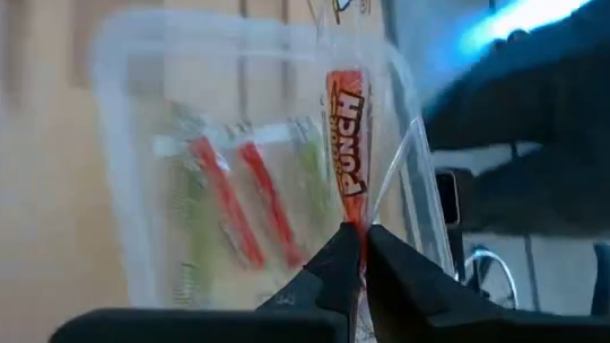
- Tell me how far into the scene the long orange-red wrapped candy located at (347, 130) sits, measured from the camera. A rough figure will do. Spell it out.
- eleven centimetres
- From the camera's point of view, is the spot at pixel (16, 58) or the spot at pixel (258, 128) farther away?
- the spot at pixel (258, 128)
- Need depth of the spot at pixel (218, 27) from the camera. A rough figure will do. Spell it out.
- twenty-five centimetres
